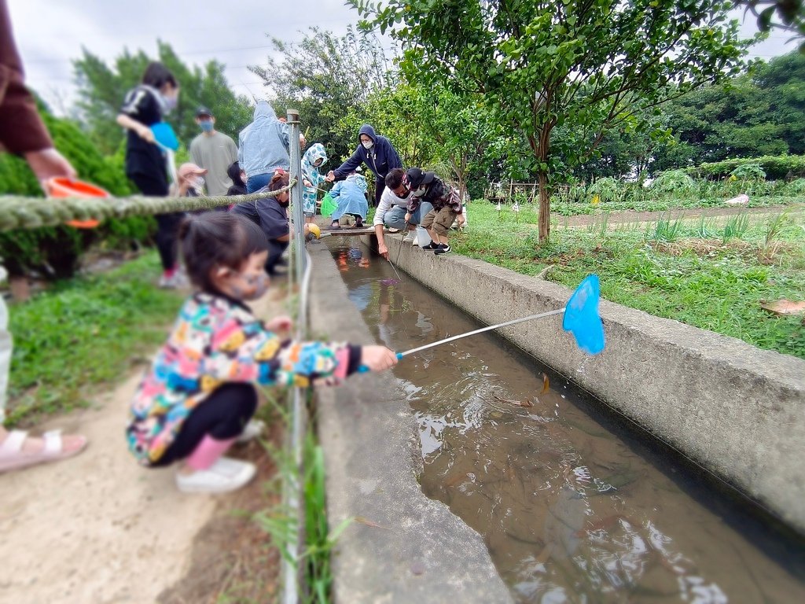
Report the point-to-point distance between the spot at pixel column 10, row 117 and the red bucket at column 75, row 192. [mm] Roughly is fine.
Straight line: 181mm.
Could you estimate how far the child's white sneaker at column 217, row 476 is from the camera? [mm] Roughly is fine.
1060mm.
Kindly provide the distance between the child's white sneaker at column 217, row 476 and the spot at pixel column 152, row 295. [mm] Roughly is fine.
approx 438mm
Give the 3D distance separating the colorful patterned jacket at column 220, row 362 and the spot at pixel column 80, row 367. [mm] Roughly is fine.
They're about 279mm apart.
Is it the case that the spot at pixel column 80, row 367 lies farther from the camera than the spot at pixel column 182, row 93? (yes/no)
No
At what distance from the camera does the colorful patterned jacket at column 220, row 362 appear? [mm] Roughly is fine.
It's roughly 1096mm from the lens.
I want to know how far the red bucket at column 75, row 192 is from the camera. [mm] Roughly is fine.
985mm or so.
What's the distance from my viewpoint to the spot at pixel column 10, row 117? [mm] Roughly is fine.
The camera is 946mm from the spot at pixel column 10, row 117.
